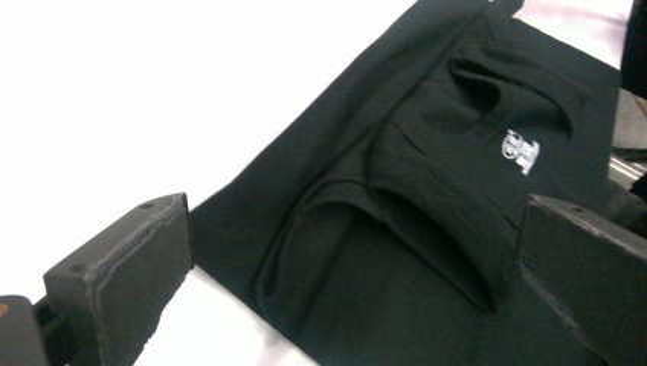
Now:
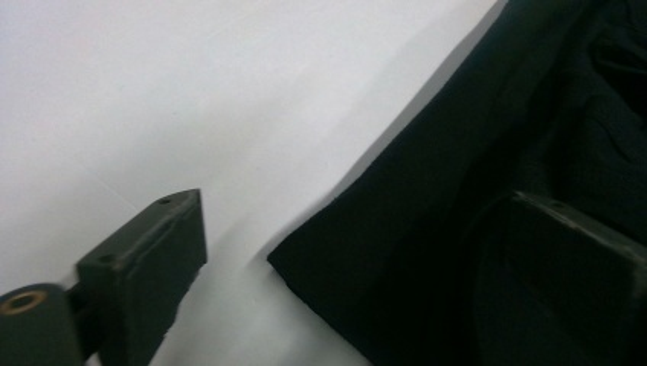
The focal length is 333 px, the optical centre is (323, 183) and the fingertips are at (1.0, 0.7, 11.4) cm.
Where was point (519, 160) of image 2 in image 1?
[347, 156]
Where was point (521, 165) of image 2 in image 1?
[346, 159]
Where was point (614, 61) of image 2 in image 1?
[464, 71]
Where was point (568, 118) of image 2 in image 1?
[381, 123]
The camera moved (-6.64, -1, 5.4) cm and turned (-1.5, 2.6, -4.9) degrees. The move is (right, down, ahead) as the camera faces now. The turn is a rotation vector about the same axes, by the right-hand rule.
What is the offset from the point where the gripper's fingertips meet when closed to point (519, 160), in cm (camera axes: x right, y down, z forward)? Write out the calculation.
In image 1: (347, 156)
Lens distortion: small
Without the rotation = (347, 156) rotated by (1.5, -2.6, 4.9) degrees = (334, 149)
Disparity in x = 334 - 519 = -185 px
Pixels from centre = 334 - 323 = 11 px
Depth = (focal length × move right - pixels from centre × move ahead) / disparity = (333 × (-6.64) - 11 × 5.4) / (-185) = (-2211.12 - 59.4) / (-185) = -2270.52 / (-185) = 12.3 cm
Right of the camera = (x - centre x) × depth / focal length = (519 - 323) × 12.3 / 333 = 7.2 cm
Down from the camera = (y - centre y) × depth / focal length = (160 - 183) × 12.3 / 333 = -0.8 cm
From the fingertips = (right, down, depth) - fingertips = (7.2, -0.8, 12.3) - (1.0, 0.7, 11.4) = (6.2, -1.5, 0.9) cm
Would the fingertips close on that exact spot? no
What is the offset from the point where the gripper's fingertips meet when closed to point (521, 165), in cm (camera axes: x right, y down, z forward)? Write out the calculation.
In image 1: (346, 159)
Lens distortion: small
Without the rotation = (346, 159) rotated by (1.5, -2.6, 4.9) degrees = (333, 152)
Disparity in x = 333 - 521 = -188 px
Pixels from centre = 333 - 323 = 10 px
Depth = (focal length × move right - pixels from centre × move ahead) / disparity = (333 × (-6.64) - 10 × 5.4) / (-188) = (-2211.12 - 54) / (-188) = -2265.12 / (-188) = 12.0 cm
Right of the camera = (x - centre x) × depth / focal length = (521 - 323) × 12.0 / 333 = 7.1 cm
Down from the camera = (y - centre y) × depth / focal length = (165 - 183) × 12.0 / 333 = -0.6 cm
From the fingertips = (right, down, depth) - fingertips = (7.1, -0.6, 12.0) - (1.0, 0.7, 11.4) = (6.1, -1.3, 0.6) cm
Would the fingertips close on that exact spot? no
